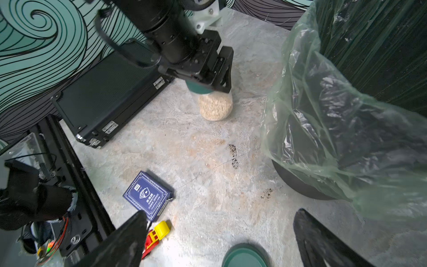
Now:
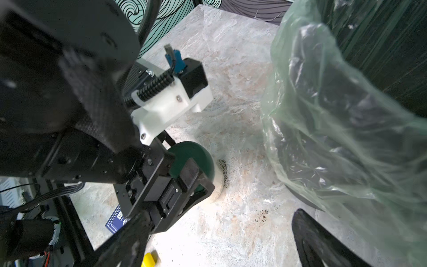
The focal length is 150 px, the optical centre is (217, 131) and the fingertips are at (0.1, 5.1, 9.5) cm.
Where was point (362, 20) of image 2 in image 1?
[356, 36]
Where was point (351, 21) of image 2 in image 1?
[347, 35]
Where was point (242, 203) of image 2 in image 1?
[249, 182]
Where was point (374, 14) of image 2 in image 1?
[365, 32]
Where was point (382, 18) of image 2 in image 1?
[372, 36]
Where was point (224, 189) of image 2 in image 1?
[234, 169]
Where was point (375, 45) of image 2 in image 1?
[366, 58]
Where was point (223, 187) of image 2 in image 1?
[233, 168]
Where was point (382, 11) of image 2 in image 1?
[372, 31]
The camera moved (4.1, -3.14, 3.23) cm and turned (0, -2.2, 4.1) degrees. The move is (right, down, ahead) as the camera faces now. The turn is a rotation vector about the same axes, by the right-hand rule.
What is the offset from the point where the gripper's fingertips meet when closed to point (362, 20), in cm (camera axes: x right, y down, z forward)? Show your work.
In image 1: (356, 36)
Lens distortion: small
With the camera's turn undone = (356, 36) rotated by (0, 2.2, -4.1) degrees = (360, 22)
Shift in x = 360 − 362 = -2 px, too small to triangulate
Depth ≈ 16.7 cm
Right of the camera ≈ 16.2 cm
Down from the camera ≈ -11.6 cm
From the fingertips = (right, down, depth) − fingertips = (16.2, -11.6, 16.7) − (0.1, 5.1, 9.5) = (16.1, -16.7, 7.2) cm
If I closed now, would that point be between the fingertips? no
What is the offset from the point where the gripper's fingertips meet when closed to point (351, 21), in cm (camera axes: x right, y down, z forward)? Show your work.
In image 1: (347, 35)
Lens distortion: small
With the camera's turn undone = (347, 35) rotated by (0, 2.2, -4.1) degrees = (350, 22)
Shift in x = 350 − 351 = -1 px, too small to triangulate
Depth ≈ 17.2 cm
Right of the camera ≈ 15.5 cm
Down from the camera ≈ -11.9 cm
From the fingertips = (right, down, depth) − fingertips = (15.5, -11.9, 17.2) − (0.1, 5.1, 9.5) = (15.4, -17.0, 7.7) cm
If I closed now, would that point be between the fingertips? no
